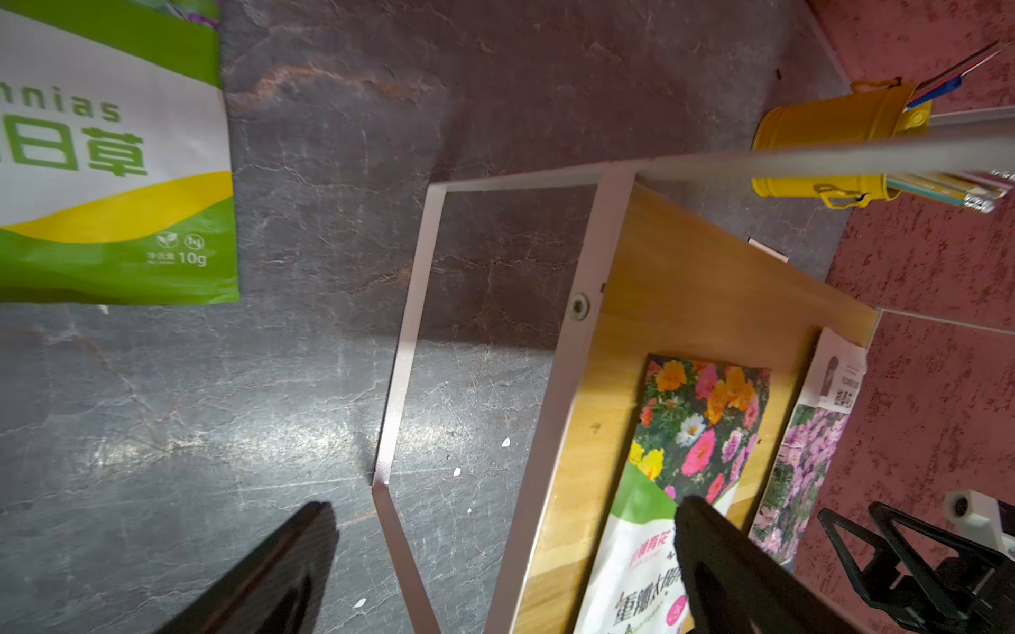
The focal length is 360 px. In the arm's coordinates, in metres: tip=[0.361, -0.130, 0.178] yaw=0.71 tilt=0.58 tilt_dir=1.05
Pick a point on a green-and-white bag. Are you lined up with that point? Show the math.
Green-and-white bag: at (110, 164)
Going straight down, the gripper lands at: (368, 334)
Error right in the picture: about -0.096 m
Error up in the picture: about 0.092 m
Picture right, in the arm's axes = (cos(yaw), sin(yaw)) = (cos(0.71), sin(0.71)) = (0.758, 0.652)
Picture up, in the arm's axes = (-sin(yaw), cos(yaw)) = (-0.652, 0.758)
Move = error right * picture right + error up * picture up = -0.096 * (0.758, 0.652) + 0.092 * (-0.652, 0.758) = (-0.133, 0.007) m
Goal = tip + move = (0.361, -0.130) + (-0.133, 0.007) = (0.228, -0.123) m
Length of the move = sqrt((-0.133)^2 + 0.007^2) = 0.133 m
Lined up (within 0.02 m)? 0.133 >= 0.02, so no
